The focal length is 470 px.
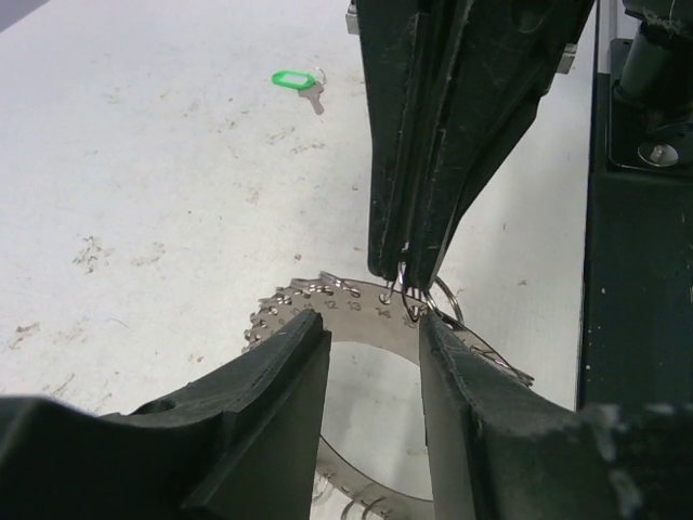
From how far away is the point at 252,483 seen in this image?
73mm

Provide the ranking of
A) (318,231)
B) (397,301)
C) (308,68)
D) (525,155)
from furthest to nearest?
1. (308,68)
2. (525,155)
3. (318,231)
4. (397,301)

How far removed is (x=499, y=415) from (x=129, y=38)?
2.129ft

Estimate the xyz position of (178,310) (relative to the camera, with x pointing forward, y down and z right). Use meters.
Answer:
(0.324, 0.034, -0.112)

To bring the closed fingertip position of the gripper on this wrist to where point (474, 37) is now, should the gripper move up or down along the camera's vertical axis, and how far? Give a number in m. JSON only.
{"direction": "up", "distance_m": 0.070}

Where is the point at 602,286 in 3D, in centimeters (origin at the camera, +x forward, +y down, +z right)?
(29.1, 1.7, 16.7)

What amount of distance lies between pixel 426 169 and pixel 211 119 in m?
0.379

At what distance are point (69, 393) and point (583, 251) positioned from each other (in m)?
0.342

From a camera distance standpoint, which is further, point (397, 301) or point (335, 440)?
point (335, 440)

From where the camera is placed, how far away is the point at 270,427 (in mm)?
83

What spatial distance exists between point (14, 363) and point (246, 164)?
0.711 ft

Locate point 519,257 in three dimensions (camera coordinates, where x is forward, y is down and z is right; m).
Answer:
(0.315, -0.002, 0.120)

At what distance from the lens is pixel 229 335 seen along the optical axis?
306 millimetres

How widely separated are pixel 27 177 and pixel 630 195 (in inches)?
19.79

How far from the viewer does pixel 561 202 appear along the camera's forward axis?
341 mm

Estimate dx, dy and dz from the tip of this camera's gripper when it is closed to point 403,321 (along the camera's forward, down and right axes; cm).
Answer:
(0.9, 0.2, 1.2)

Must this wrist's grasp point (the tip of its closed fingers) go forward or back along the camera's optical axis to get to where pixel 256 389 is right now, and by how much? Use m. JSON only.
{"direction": "back", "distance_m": 0.065}

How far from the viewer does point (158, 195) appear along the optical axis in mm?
398

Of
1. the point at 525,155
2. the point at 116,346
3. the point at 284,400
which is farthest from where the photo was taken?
the point at 525,155

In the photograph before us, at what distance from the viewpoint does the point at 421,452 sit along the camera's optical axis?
24.6 cm

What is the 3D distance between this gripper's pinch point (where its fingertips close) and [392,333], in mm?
19

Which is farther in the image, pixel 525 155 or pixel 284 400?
pixel 525 155

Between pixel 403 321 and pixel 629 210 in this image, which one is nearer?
pixel 403 321

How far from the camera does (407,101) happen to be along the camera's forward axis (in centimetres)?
11.8

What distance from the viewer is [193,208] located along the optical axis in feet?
1.258

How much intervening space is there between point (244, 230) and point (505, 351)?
0.682 ft

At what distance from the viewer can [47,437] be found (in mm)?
36
